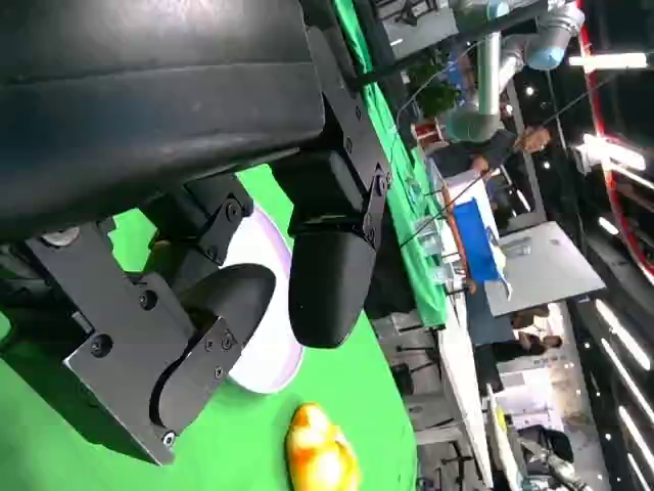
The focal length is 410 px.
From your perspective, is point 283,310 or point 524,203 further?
point 524,203

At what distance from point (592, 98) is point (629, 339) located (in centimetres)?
300.3

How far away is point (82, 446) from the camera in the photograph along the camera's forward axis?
219 millimetres

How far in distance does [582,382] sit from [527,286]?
4.380 meters

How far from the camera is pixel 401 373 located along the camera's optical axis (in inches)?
115.01

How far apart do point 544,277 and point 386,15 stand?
1.092 meters

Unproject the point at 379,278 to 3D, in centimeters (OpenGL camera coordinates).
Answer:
(13.1, -8.8, -112.4)

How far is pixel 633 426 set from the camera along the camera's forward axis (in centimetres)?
458.7

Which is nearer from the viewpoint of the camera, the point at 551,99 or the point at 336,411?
the point at 336,411

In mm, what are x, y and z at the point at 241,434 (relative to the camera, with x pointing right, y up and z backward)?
(-78, -162, -345)

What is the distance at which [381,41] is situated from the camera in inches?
51.91

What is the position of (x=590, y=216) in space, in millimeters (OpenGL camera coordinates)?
(3581, 429, -5547)

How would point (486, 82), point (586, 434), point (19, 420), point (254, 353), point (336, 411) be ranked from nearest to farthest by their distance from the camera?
1. point (19, 420)
2. point (254, 353)
3. point (336, 411)
4. point (486, 82)
5. point (586, 434)

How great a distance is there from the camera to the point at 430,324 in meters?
1.126

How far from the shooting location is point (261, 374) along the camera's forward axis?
37.5 centimetres

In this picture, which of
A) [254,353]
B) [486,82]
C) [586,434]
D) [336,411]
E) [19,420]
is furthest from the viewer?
[586,434]

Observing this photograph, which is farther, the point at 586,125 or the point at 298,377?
the point at 586,125

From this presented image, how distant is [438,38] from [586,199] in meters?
5.196

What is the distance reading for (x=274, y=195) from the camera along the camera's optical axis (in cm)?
53.2

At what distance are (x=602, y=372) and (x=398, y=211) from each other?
511.6 centimetres

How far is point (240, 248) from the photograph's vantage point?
0.410 metres

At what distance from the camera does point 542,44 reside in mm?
1502

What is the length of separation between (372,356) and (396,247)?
1.314ft
